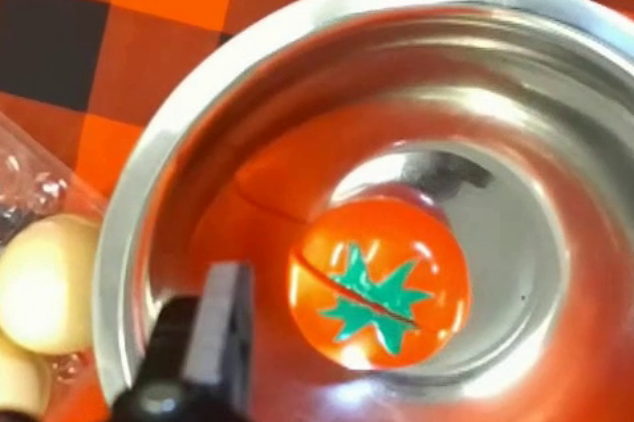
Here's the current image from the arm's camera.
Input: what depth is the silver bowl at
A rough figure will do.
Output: about 0.31 metres
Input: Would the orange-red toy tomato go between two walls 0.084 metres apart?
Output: yep
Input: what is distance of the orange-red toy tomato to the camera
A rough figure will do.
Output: about 0.30 metres
